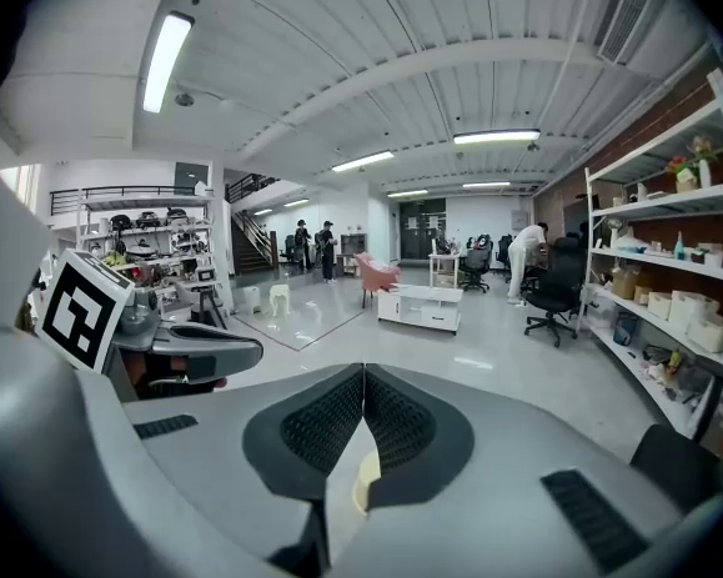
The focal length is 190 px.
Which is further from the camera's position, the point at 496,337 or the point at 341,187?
the point at 341,187

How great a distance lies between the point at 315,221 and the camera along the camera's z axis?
225.06 inches

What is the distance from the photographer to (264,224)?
6713mm

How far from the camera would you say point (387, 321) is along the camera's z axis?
8.228 ft

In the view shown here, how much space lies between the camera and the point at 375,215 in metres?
5.280

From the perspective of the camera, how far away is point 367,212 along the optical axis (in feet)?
16.507

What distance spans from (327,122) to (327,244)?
2.738 metres

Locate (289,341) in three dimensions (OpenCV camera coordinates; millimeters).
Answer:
(-814, 596, 2041)

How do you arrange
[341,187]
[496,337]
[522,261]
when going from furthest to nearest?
[341,187] > [522,261] > [496,337]

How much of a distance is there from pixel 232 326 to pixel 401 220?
17.766ft

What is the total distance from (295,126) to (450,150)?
8.614 ft

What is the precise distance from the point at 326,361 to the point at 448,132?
12.122 ft

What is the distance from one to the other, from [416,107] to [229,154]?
3.266 m

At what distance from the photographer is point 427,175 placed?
4518 millimetres

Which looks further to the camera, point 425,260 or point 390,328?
point 425,260

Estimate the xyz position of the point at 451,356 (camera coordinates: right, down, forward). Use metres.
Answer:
(0.836, 0.643, 1.631)

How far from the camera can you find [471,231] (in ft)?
17.218

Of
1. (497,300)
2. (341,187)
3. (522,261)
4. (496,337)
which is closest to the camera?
(496,337)

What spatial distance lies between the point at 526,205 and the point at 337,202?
594.9 centimetres

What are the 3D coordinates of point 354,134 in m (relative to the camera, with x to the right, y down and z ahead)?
(-0.140, -2.532, 2.537)

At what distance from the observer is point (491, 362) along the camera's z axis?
145.1 centimetres

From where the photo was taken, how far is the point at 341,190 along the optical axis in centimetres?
516.9

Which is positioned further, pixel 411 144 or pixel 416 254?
pixel 416 254
